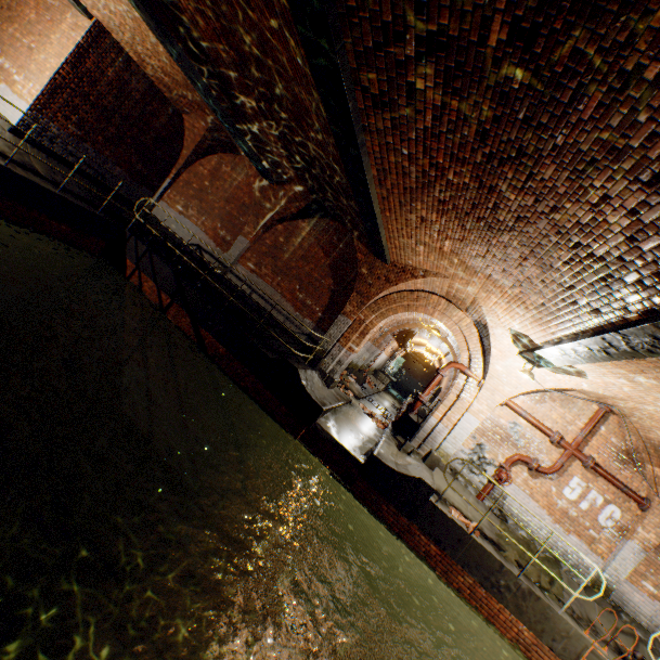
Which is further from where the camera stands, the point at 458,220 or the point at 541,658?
the point at 541,658

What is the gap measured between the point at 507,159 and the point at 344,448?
7515mm

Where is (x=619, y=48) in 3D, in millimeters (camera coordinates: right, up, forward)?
(2032, 1979, 2355)

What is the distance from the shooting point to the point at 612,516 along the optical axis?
936cm

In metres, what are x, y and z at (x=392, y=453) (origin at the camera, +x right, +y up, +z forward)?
(1.83, -3.57, 10.09)

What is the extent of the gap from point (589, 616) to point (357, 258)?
11.5 meters

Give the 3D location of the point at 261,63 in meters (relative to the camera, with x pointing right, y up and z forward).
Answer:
(-1.21, 4.74, 6.10)

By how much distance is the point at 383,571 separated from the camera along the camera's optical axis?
335 inches

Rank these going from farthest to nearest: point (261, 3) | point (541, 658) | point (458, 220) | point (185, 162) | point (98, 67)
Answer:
point (185, 162) → point (98, 67) → point (541, 658) → point (458, 220) → point (261, 3)

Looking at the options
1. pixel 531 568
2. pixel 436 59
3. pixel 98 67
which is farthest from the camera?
pixel 98 67

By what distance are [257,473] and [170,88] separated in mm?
12556

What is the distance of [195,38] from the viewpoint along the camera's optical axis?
6615 mm

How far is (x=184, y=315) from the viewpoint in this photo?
10817mm

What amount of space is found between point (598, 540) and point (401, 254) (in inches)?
371

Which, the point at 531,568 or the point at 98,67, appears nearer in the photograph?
the point at 531,568

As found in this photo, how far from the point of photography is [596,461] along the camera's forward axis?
9609 mm

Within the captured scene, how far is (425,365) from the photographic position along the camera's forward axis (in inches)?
1192

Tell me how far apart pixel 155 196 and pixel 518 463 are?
53.6 ft

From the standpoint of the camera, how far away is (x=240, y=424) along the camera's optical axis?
9895 mm

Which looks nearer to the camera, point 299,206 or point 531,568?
point 531,568

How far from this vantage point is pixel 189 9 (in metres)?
5.94

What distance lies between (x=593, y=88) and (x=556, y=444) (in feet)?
32.6

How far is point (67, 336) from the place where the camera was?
1179 cm
